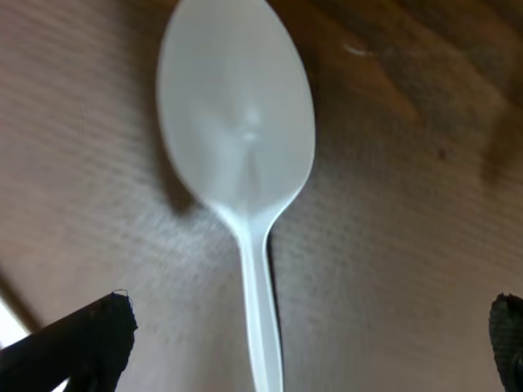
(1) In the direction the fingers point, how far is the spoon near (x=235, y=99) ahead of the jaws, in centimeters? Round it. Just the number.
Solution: 3
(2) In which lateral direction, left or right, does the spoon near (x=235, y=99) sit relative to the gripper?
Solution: left
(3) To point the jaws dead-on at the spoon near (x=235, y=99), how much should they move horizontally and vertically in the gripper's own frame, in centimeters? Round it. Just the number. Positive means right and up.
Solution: -2, 5
